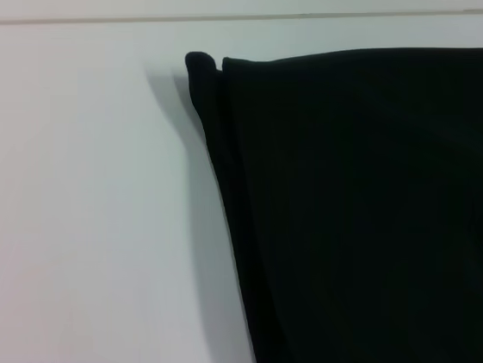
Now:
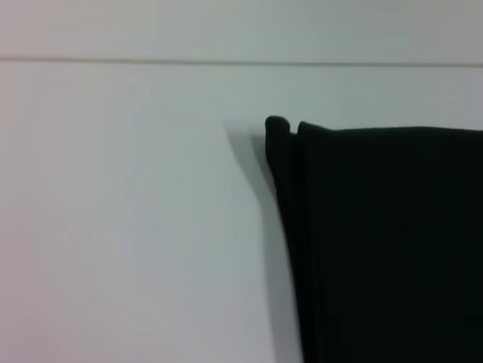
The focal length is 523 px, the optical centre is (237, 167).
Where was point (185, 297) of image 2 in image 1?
[111, 284]
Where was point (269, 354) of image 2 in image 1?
[213, 347]
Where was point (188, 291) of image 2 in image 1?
[115, 277]
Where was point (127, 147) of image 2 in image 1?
[46, 110]
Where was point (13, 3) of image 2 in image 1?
out of view
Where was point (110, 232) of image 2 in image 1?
[19, 211]
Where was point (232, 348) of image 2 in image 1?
[167, 343]
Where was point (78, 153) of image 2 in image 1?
out of view
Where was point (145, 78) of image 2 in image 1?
[72, 29]
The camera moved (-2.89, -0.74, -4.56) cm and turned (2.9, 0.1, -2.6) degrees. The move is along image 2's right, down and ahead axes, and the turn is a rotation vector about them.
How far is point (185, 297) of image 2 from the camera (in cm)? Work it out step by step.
In image 1: (111, 284)
Lens distortion: small
With the camera's turn undone = (111, 284) rotated by (-2.9, -0.1, 2.6) degrees = (103, 306)
Parallax in x = 103 - 185 = -82 px
Pixels from centre = 103 - 237 = -134 px
Depth = (focal length * move right - pixels from centre * move ahead) / parallax = (523 * (-2.89) - (-134) * (-4.56)) / (-82) = (-1511.47 - 611.04) / (-82) = -2122.51 / (-82) = 25.9 cm
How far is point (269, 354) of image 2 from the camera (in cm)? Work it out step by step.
In image 1: (213, 347)
Lens distortion: small
With the camera's turn undone = (213, 347) rotated by (-2.9, -0.1, 2.6) degrees = (203, 376)
Parallax in x = 203 - 269 = -66 px
Pixels from centre = 203 - 237 = -34 px
Depth = (focal length * move right - pixels from centre * move ahead) / parallax = (523 * (-2.89) - (-34) * (-4.56)) / (-66) = (-1511.47 - 155.04) / (-66) = -1666.51 / (-66) = 25.3 cm
